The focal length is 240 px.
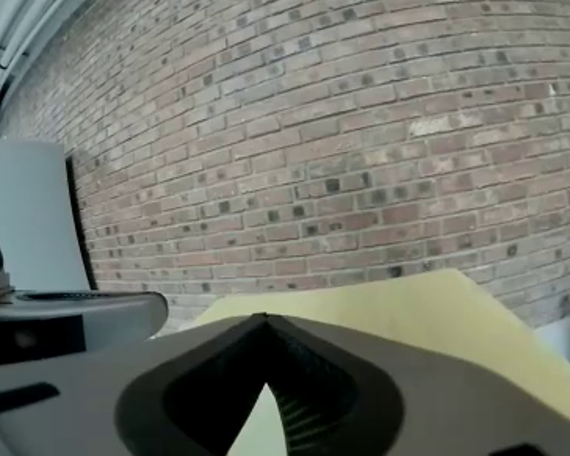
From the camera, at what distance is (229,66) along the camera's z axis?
0.734 metres

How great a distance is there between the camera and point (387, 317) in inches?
16.00

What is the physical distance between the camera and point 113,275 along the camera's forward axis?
1135 millimetres

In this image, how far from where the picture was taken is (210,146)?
0.814 m

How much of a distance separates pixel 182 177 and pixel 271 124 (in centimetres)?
41.6

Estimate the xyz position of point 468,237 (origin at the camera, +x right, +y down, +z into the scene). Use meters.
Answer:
(0.574, 0.040, 0.650)

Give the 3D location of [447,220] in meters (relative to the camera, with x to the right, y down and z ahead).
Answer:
(0.497, -0.016, 0.659)

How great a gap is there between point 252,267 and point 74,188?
1.252 meters

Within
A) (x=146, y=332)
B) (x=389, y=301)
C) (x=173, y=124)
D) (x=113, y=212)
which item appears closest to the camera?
(x=146, y=332)

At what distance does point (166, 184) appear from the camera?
90.1cm

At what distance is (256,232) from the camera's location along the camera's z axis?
0.831m

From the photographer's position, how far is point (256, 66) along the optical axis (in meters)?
0.711

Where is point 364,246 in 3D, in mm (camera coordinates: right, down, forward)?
(251, 61, 741)

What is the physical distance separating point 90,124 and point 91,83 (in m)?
0.247

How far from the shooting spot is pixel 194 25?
732 mm

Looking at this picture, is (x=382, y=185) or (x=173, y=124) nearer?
(x=382, y=185)

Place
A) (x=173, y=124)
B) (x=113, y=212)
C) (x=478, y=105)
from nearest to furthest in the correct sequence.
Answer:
(x=478, y=105) → (x=173, y=124) → (x=113, y=212)

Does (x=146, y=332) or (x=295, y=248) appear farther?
(x=295, y=248)

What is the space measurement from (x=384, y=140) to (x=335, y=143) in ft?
0.485

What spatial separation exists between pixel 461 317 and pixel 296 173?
1.913ft

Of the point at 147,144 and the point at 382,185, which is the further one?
the point at 147,144

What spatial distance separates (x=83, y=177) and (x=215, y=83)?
99.1 centimetres

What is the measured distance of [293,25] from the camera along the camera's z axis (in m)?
0.647
